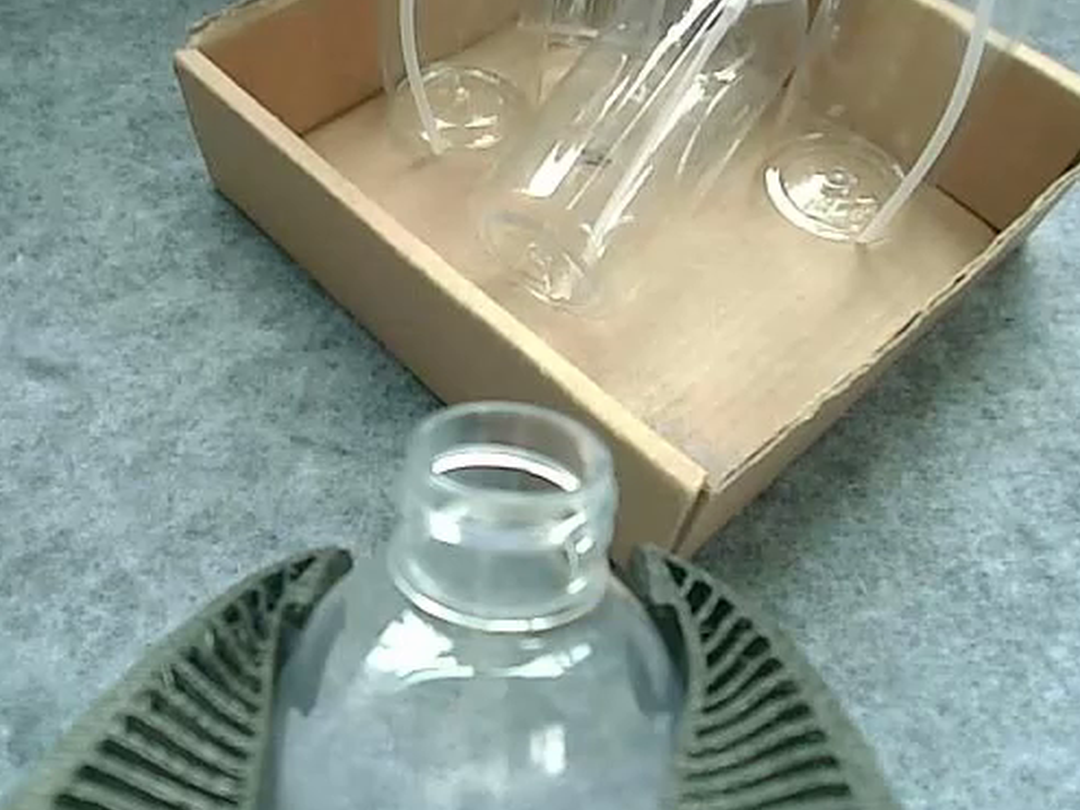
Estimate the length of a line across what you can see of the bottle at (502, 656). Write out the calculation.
True span ≈ 4.1 cm
Endpoints: (291, 656), (668, 656)
Span in the image = 668 - 291 = 377 px
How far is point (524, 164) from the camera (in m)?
0.248
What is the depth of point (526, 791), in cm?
9.1
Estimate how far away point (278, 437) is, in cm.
21.4
